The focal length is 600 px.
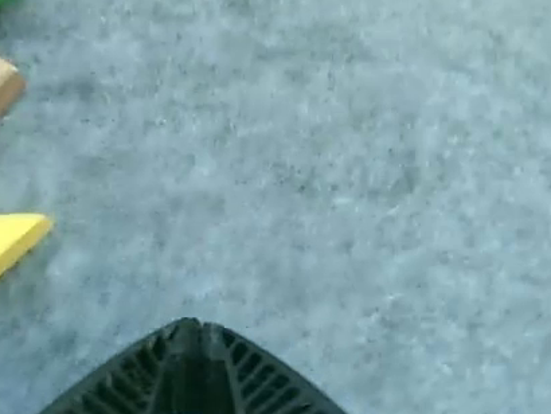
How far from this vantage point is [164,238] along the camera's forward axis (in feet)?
0.513

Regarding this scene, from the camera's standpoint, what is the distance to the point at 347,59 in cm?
18.5

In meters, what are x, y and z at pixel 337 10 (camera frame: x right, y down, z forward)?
(0.019, -0.061, 0.190)

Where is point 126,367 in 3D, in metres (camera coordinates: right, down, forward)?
(-0.027, 0.029, 0.107)

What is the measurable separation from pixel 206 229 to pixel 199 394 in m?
0.054

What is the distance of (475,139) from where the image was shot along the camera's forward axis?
0.183 m

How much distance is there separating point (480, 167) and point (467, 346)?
0.171 feet

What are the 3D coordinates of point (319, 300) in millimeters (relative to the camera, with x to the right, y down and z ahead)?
(11, 25, 160)

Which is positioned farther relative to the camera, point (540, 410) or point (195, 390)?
point (540, 410)

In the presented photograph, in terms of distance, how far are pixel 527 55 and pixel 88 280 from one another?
0.490 ft

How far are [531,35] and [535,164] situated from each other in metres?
0.045

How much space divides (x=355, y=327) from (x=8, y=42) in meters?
0.123

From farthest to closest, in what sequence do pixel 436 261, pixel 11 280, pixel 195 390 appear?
pixel 436 261 > pixel 11 280 > pixel 195 390

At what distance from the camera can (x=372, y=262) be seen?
0.543 ft

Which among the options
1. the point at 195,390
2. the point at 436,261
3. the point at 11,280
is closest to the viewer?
the point at 195,390

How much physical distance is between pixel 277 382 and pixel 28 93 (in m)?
0.108

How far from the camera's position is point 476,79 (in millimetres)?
190

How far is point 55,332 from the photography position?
144 mm

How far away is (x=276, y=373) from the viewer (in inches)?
4.21

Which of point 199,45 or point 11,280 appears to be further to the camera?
point 199,45

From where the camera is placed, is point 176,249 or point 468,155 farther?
point 468,155

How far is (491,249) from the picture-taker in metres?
0.173

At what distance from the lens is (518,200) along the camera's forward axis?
0.588 ft
